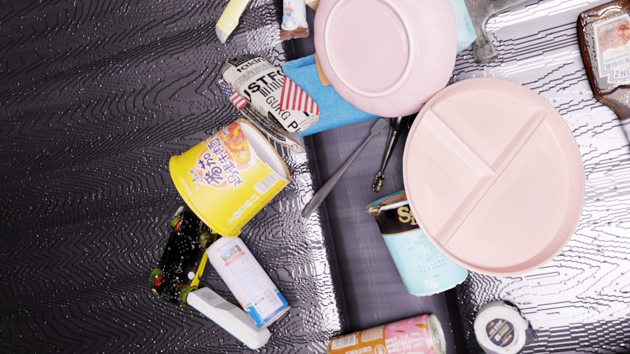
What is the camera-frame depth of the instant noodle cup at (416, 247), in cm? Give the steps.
Opposite edges: (393, 193), (443, 292)
True size across the line of sight ≈ 13.7 cm
Size in pixels = sqrt((443 - 393)^2 + (292 - 193)^2) = 111 px
Focal length ≈ 570 px
Distance from the camera = focal length * true size / size in pixels = 570 * 13.7 / 111 = 70.4 cm
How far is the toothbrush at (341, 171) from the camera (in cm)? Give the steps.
Opposite edges: (385, 118), (302, 217)
True size across the line of sight ≈ 17.5 cm
Size in pixels = sqrt((385 - 302)^2 + (217 - 118)^2) = 129 px
Distance from the camera = focal length * true size / size in pixels = 570 * 17.5 / 129 = 77.3 cm
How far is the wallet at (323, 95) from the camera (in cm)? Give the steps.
Opposite edges: (299, 134), (375, 115)
True size across the line of sight ≈ 10.5 cm
Size in pixels = sqrt((375 - 299)^2 + (134 - 115)^2) = 78 px
Distance from the camera = focal length * true size / size in pixels = 570 * 10.5 / 78 = 76.7 cm
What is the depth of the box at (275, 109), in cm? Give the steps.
Opposite edges: (221, 69), (303, 148)
True size across the line of sight ≈ 15.5 cm
Size in pixels = sqrt((303 - 221)^2 + (148 - 69)^2) = 114 px
Distance from the camera = focal length * true size / size in pixels = 570 * 15.5 / 114 = 77.5 cm
